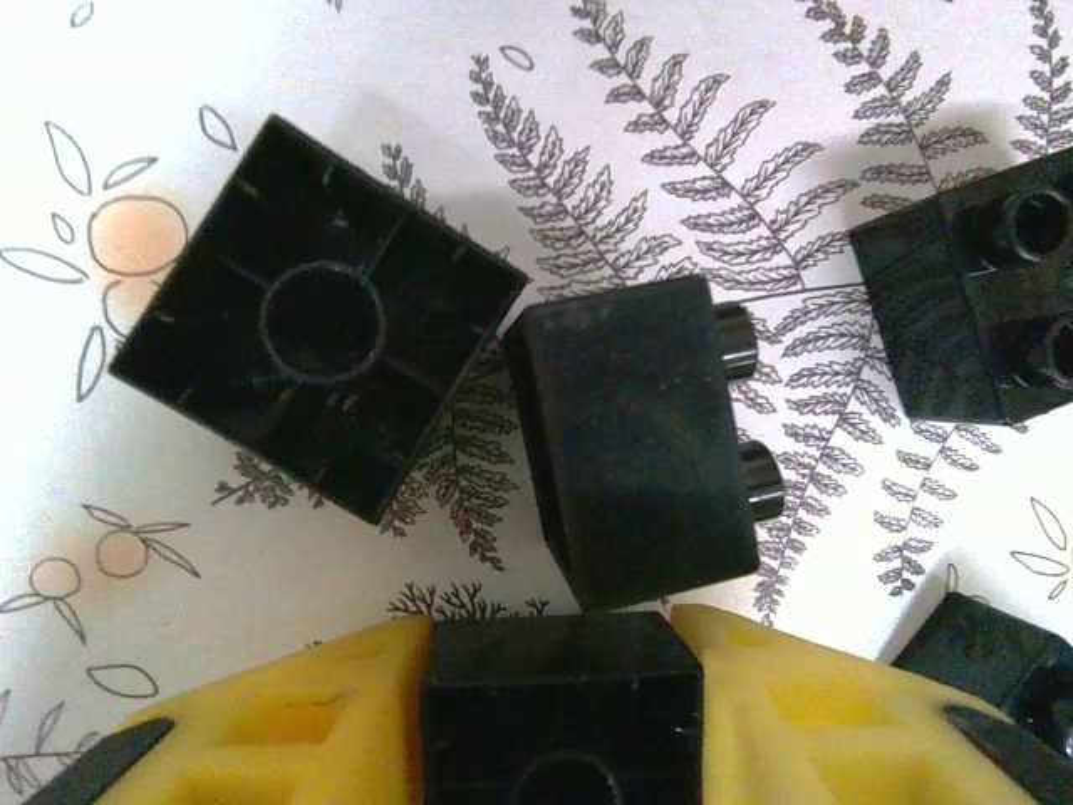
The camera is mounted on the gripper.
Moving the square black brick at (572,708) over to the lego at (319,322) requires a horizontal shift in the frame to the left.
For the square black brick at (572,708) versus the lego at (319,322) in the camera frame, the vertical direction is down.
